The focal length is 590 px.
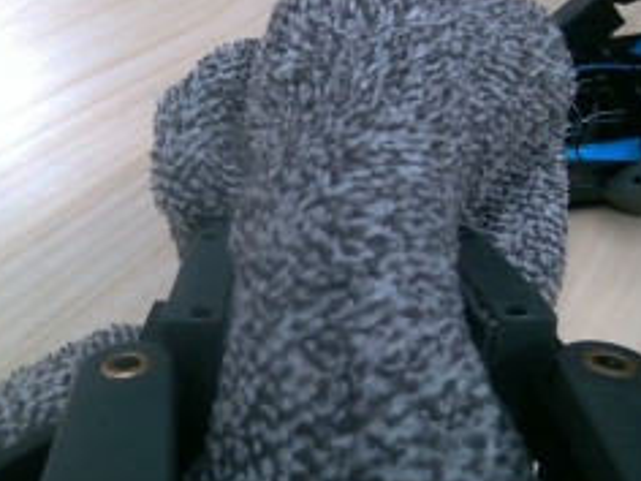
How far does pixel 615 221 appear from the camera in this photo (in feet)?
0.686

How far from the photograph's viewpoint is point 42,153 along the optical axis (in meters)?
0.191

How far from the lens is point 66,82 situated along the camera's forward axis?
214 mm

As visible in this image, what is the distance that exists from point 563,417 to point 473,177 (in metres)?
0.045

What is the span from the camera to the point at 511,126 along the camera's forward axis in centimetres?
10.6

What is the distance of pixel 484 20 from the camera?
0.332 feet

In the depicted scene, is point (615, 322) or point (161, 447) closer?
point (161, 447)

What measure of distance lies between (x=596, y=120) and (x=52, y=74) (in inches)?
7.81

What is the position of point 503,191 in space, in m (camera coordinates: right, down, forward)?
(0.036, -0.010, 0.118)

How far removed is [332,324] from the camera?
0.219 ft

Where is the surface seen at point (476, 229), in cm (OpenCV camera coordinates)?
(2.7, -0.2, 10.6)

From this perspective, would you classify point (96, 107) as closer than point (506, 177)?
No

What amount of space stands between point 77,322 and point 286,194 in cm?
10.2

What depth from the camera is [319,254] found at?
0.236 feet

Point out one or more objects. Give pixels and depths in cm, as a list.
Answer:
- grey cloth [392,177]: 7.7 cm

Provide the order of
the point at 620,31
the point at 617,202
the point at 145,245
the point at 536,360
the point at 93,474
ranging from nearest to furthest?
1. the point at 93,474
2. the point at 536,360
3. the point at 145,245
4. the point at 617,202
5. the point at 620,31

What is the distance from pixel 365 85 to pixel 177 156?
0.147 feet

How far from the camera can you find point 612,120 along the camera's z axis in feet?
0.692
